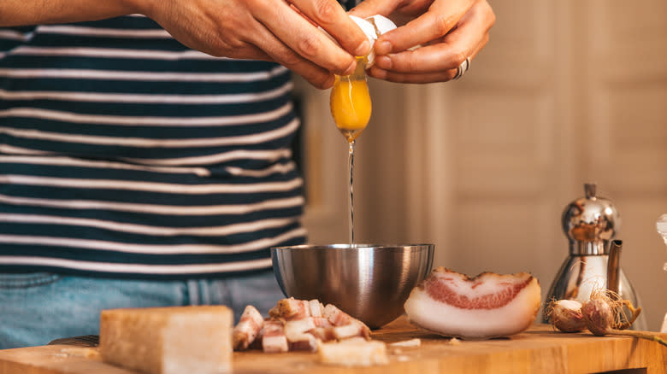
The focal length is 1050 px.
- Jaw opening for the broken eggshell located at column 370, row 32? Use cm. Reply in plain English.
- The true width of the broken eggshell located at column 370, row 32 is 4.7 centimeters.
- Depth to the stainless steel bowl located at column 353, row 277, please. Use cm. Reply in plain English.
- The estimated depth of the stainless steel bowl located at column 353, row 277 from the camera is 96.0 centimeters.
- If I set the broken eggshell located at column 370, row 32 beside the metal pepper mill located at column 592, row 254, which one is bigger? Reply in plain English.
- The bigger of the two, the broken eggshell located at column 370, row 32 or the metal pepper mill located at column 592, row 254, is the metal pepper mill.
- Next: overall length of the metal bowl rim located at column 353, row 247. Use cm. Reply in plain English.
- Taking its longest dimension, the metal bowl rim located at column 353, row 247 measures about 15.3 centimeters.
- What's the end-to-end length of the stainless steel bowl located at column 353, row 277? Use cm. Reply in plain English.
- The span of the stainless steel bowl located at column 353, row 277 along its longest direction is 13.8 centimeters.
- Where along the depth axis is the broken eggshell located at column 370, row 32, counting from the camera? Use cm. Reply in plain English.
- The image puts the broken eggshell located at column 370, row 32 at a depth of 105.4 centimeters.
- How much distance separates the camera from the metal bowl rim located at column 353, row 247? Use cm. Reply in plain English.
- Judging by eye, the metal bowl rim located at column 353, row 247 is 99.6 centimeters from the camera.
